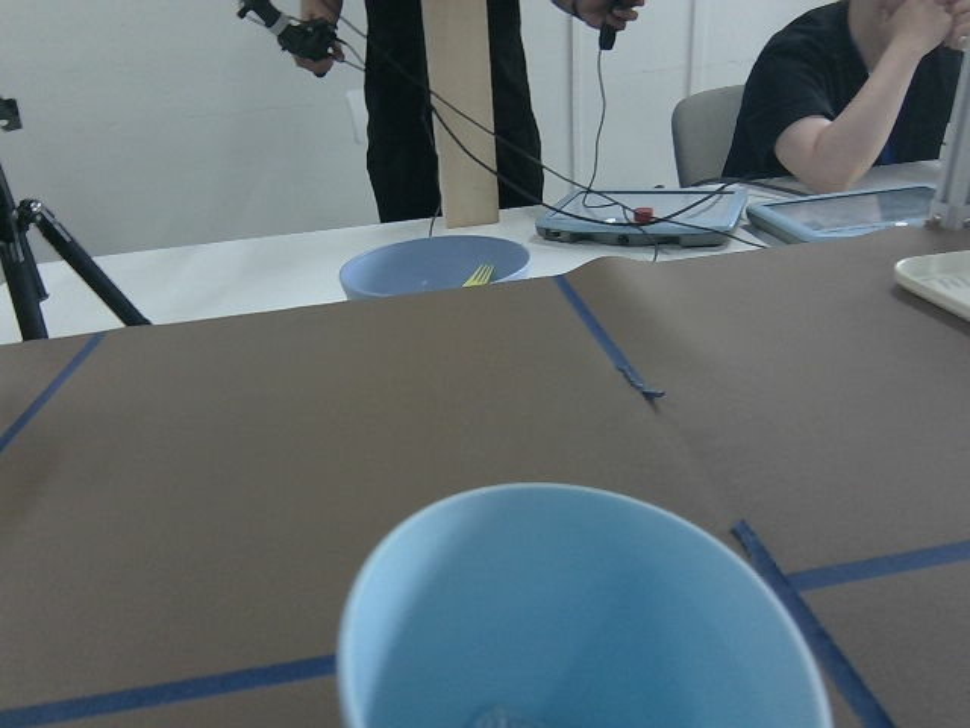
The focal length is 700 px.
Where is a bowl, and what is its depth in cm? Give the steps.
Position in the image: (426, 264)
Edge pixels: (339, 275), (527, 252)
Apparent span = sqrt((527 - 339)^2 + (275 - 252)^2) = 189 px
True span ≈ 19.6 cm
Depth = focal length * true span / apparent span = 700 * 19.6 / 189 = 72.6 cm
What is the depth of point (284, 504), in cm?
36.3
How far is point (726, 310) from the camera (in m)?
0.54
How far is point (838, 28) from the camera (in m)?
1.27
